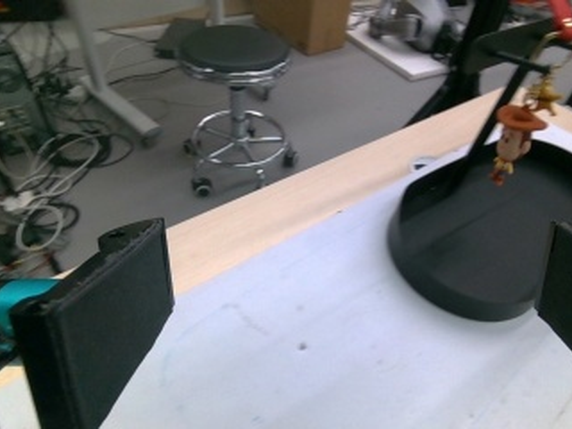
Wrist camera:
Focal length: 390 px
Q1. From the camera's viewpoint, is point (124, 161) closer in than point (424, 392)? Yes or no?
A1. No

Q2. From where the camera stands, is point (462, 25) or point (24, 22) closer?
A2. point (24, 22)

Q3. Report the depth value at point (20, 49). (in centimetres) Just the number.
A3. 172

